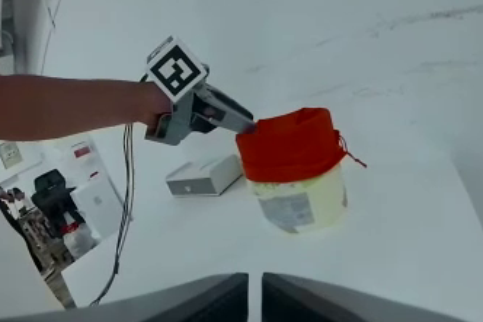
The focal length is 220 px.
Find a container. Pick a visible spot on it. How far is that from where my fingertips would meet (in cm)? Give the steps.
Where the fingertips would meet: pixel (241, 272), depth ~ 10.7 cm
Container: pixel (291, 155), depth ~ 32.5 cm
Ahead = object depth - fingertip depth = 32.5 - 10.7 = 21.8 cm
Right of the fingertips ~ 6.1 cm
Down from the fingertips ~ -7.4 cm
Total distance = sqrt(ahead**2 + right**2 + down**2) = sqrt(21.8**2 + 6.1**2 + (-7.4)**2) = 23.8 cm
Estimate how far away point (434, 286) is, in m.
0.192
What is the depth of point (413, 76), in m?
0.385
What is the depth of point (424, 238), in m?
0.259
